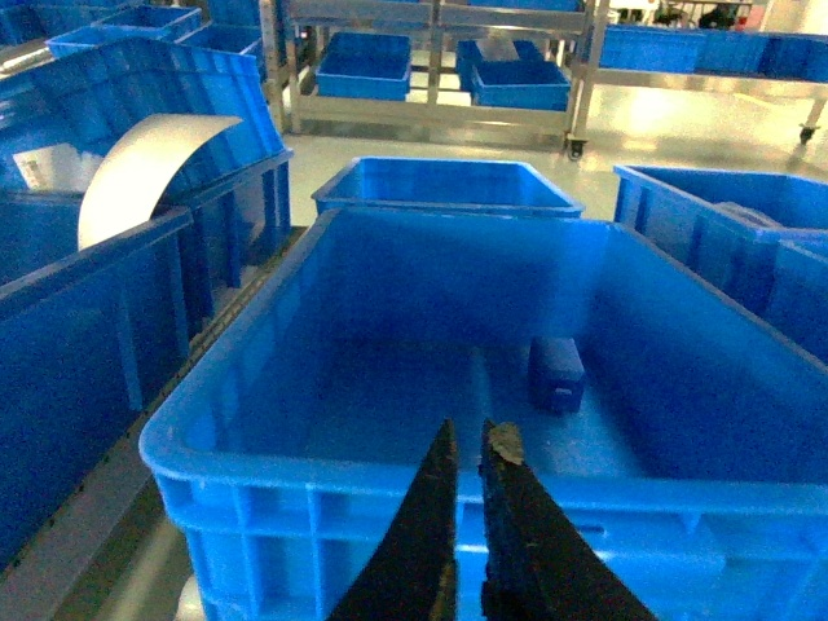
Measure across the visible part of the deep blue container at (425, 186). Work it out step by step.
Actual span: about 31.9 cm
Opposite edges: (325, 185), (559, 188)
Span in pixels = sqrt((559 - 325)^2 + (188 - 185)^2) = 234 px
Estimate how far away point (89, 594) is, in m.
0.308
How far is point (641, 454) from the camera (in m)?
0.446
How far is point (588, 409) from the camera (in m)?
0.502
